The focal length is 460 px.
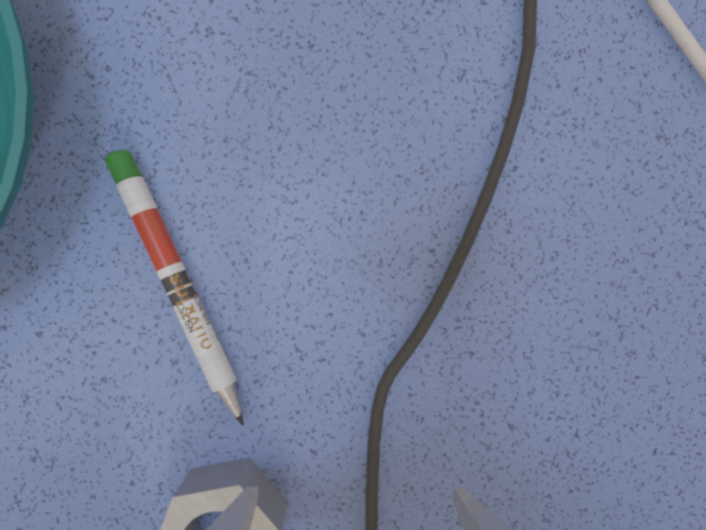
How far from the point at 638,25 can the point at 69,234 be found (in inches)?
8.93

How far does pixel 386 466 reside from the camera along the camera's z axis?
0.574ft

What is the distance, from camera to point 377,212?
17.1cm

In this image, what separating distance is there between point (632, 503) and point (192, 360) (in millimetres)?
181

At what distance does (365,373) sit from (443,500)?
0.193 ft

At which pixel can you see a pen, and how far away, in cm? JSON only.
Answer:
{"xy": [174, 278], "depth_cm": 15.9}

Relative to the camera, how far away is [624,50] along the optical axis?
0.173 m

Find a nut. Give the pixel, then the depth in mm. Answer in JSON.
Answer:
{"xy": [220, 492], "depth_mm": 152}

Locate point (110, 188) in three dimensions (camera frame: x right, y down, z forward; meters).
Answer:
(-0.088, -0.028, 0.166)

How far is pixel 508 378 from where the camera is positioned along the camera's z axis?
176mm

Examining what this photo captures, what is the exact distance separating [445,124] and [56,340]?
165 millimetres

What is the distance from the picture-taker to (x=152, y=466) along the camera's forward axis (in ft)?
0.559

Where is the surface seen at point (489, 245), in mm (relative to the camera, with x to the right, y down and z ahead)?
(52, -7, 174)

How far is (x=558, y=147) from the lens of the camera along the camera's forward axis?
17.4 centimetres

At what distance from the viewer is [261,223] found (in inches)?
6.65

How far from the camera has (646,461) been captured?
0.592 ft
